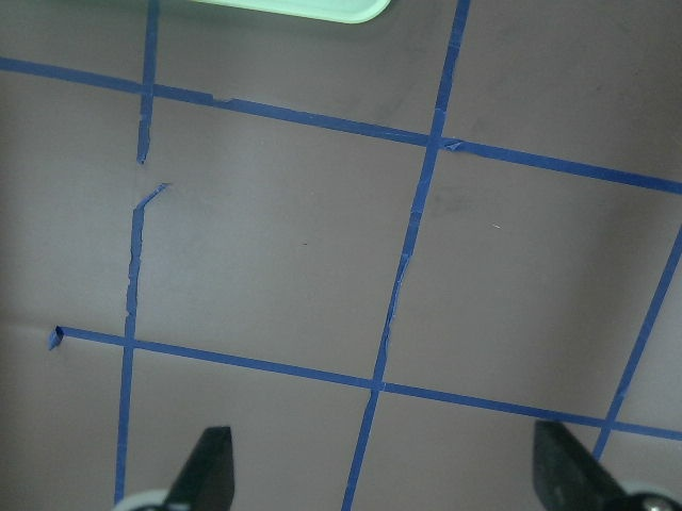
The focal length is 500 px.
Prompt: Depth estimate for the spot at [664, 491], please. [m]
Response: roughly 0.510 m

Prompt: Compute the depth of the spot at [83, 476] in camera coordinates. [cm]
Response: roughly 52.0 cm

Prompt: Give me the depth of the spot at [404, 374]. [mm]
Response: roughly 478 mm

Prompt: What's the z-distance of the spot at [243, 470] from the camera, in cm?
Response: roughly 51.3 cm

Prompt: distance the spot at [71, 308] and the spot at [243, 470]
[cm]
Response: roughly 23.5 cm

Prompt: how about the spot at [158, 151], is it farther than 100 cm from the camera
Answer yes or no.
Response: no

